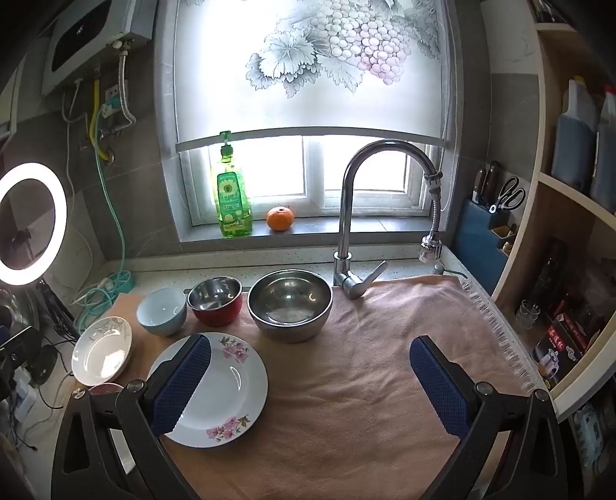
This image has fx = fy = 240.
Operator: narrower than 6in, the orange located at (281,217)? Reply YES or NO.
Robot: YES
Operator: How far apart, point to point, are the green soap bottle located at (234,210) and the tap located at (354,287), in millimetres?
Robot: approx. 353mm
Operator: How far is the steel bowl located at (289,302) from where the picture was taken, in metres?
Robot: approx. 0.43m
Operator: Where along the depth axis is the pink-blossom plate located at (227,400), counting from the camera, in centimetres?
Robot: approx. 29cm
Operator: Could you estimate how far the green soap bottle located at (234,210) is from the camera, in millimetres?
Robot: approx. 575mm
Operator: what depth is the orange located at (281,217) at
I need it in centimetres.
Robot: approx. 62cm
